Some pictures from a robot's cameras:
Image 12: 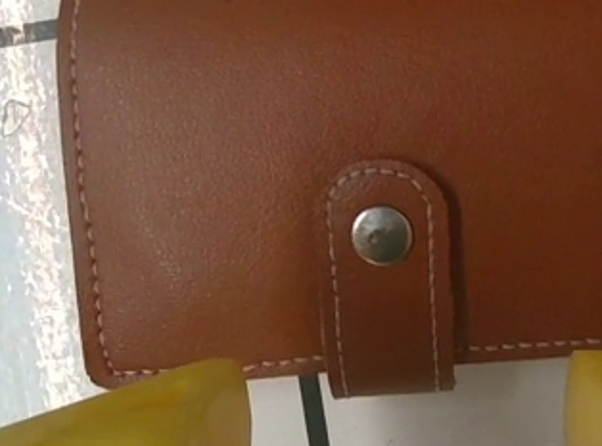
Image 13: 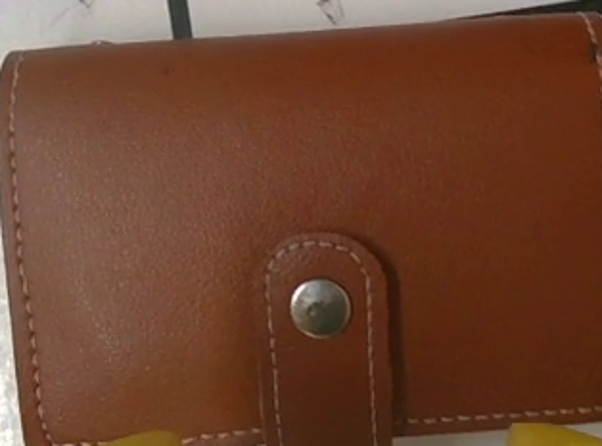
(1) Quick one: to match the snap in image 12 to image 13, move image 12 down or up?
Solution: down
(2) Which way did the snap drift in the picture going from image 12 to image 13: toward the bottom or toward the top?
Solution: toward the bottom
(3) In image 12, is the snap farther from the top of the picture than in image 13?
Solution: no
